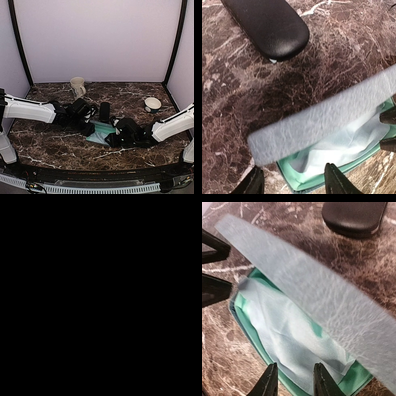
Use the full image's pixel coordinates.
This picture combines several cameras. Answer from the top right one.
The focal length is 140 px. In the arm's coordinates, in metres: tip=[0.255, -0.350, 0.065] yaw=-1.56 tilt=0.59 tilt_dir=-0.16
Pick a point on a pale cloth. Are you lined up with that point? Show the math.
Pale cloth: pixel (347, 141)
Spot straight below the gripper: (290, 159)
Error right in the image ~ 0.060 m
Error up in the image ~ 0.013 m
Image right, in the arm's axes = (cos(yaw), sin(yaw)) = (cos(-1.56), sin(-1.56)) = (0.011, -1.000)
Image up, in the arm's axes = (-sin(yaw), cos(yaw)) = (1.000, 0.011)
Move = error right * image right + error up * image up = 0.060 * (0.011, -1.000) + 0.013 * (1.000, 0.011) = (0.014, -0.060) m
Goal = tip + move = (0.255, -0.350) + (0.014, -0.060) = (0.269, -0.410) m
Length of the move = sqrt(0.014**2 + (-0.060)**2) = 0.062 m
Lined up (within 0.02 m)? 0.062 >= 0.02, so no
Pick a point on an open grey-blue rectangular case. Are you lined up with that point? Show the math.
Open grey-blue rectangular case: pixel (327, 121)
Spot straight below the gripper: (290, 159)
Error right in the image ~ 0.012 m
Error up in the image ~ 0.037 m
Image right, in the arm's axes = (cos(yaw), sin(yaw)) = (cos(-1.56), sin(-1.56)) = (0.011, -1.000)
Image up, in the arm's axes = (-sin(yaw), cos(yaw)) = (1.000, 0.011)
Move = error right * image right + error up * image up = 0.012 * (0.011, -1.000) + 0.037 * (1.000, 0.011) = (0.037, -0.012) m
Goal = tip + move = (0.255, -0.350) + (0.037, -0.012) = (0.292, -0.362) m
Length of the move = sqrt(0.037**2 + (-0.012)**2) = 0.039 m
Lined up (within 0.02 m)? 0.039 >= 0.02, so no
